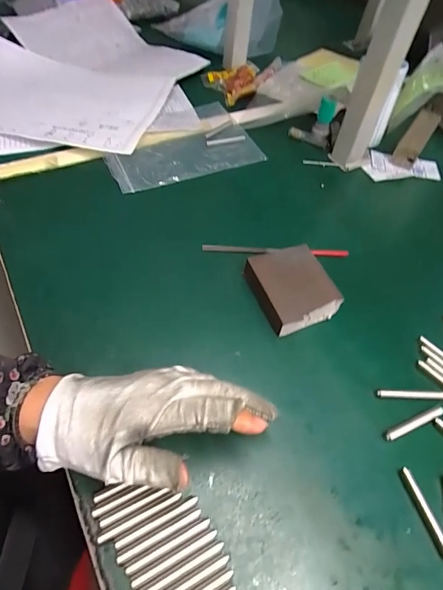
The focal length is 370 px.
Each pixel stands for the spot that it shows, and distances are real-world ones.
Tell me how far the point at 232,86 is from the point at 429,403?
555mm

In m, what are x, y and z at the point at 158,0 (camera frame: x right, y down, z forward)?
(-0.139, -0.651, 0.823)

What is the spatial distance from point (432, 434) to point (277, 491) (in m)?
0.138

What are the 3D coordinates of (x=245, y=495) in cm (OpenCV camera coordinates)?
(1.8, 14.6, 27.0)

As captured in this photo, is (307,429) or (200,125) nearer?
(307,429)

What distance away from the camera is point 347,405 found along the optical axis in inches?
12.48

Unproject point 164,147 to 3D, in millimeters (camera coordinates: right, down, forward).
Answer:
(-77, -201, 507)

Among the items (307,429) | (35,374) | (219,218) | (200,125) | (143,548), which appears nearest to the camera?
(143,548)

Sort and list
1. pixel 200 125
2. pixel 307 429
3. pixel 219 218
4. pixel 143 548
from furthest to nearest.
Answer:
pixel 200 125, pixel 219 218, pixel 307 429, pixel 143 548

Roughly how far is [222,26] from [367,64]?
0.354m

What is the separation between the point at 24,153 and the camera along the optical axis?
48.3cm

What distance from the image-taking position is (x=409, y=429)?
0.303 metres

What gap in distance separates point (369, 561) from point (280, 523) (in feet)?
0.203

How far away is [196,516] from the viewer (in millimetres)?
253

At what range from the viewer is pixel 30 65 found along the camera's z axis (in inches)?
23.38

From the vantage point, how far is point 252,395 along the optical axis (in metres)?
0.256

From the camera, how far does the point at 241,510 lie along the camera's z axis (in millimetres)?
265

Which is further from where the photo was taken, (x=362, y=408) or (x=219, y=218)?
(x=219, y=218)

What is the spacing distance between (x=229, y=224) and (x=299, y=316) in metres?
0.177

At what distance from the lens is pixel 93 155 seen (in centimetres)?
48.0

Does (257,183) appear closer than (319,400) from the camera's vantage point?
No

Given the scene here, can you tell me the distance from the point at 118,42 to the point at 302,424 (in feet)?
2.630

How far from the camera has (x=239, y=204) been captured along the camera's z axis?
0.467m
